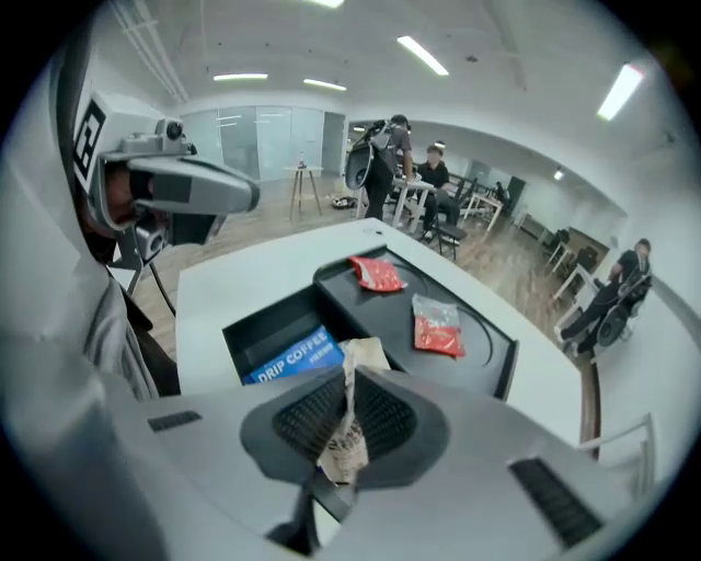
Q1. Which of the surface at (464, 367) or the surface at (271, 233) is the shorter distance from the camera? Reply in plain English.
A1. The surface at (464, 367) is the nearer one.

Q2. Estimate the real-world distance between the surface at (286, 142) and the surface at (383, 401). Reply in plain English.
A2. Looks like 20.2 feet.

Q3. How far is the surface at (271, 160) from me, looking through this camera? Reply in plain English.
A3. It's roughly 13.2 feet from the lens.

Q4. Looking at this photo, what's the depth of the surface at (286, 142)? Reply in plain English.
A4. Roughly 12.9 feet.

